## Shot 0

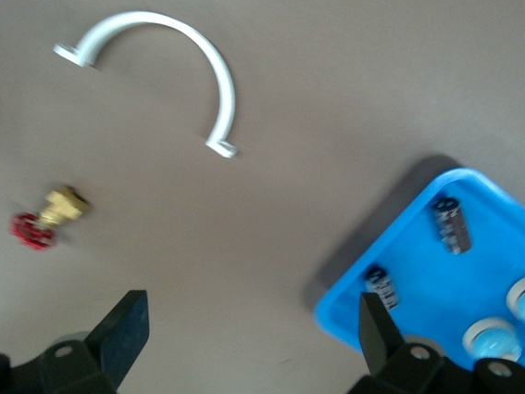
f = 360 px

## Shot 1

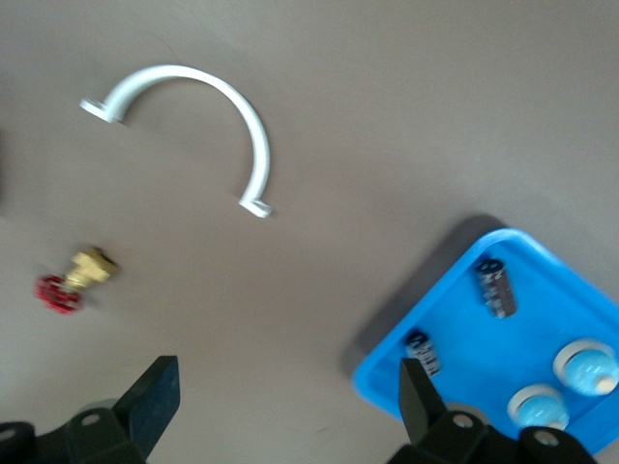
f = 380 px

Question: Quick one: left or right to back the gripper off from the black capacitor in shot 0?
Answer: Left

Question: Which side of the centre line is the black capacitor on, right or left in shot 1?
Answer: Right

